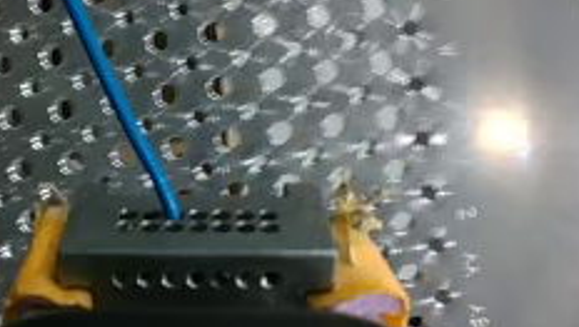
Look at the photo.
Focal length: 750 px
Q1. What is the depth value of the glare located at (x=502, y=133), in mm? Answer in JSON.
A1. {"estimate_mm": 300}

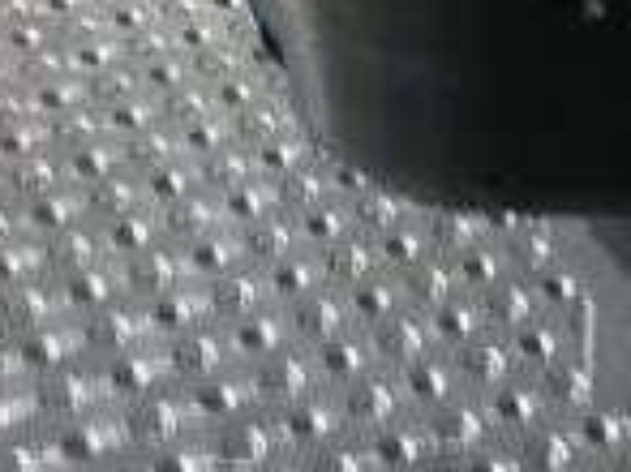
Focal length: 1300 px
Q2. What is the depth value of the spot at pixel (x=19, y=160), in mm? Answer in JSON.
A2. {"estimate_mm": 343}

